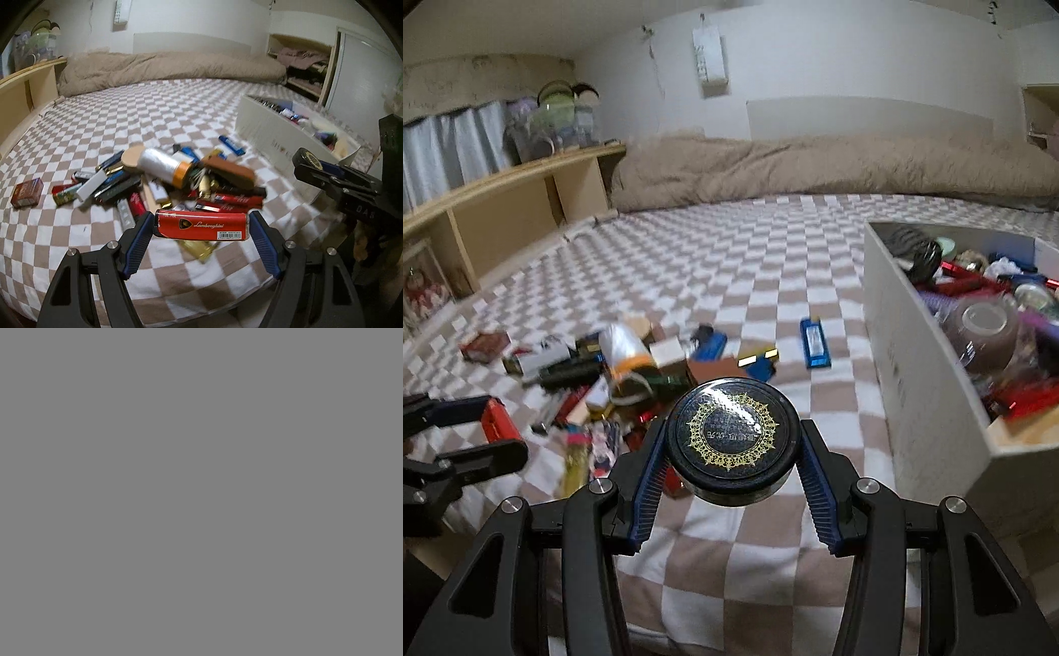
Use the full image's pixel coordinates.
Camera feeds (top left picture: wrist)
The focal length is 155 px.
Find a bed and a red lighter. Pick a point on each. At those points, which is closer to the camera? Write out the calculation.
Bed: at (176, 106), depth ≈ 54.8 cm
Red lighter: at (201, 228), depth ≈ 10.5 cm
Comparison: 10.5 < 54.8
Answer: red lighter
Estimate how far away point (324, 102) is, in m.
0.91
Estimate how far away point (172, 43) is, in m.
0.94
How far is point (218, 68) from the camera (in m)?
0.94
